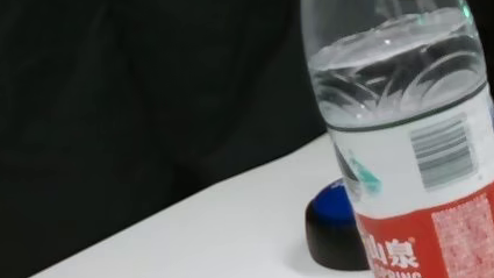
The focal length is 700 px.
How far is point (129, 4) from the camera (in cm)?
59.8
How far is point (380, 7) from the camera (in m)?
0.25
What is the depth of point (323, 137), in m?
0.68
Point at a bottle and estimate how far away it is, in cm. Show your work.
Position in the image: (394, 52)
Opposite edges: (331, 132), (490, 100)
Span in the image = sqrt((490 - 331)^2 + (132 - 100)^2) = 162 px
Physical span: about 6.0 cm
Depth = focal length * physical span / span in the image = 700 * 6.0 / 162 = 25.9 cm
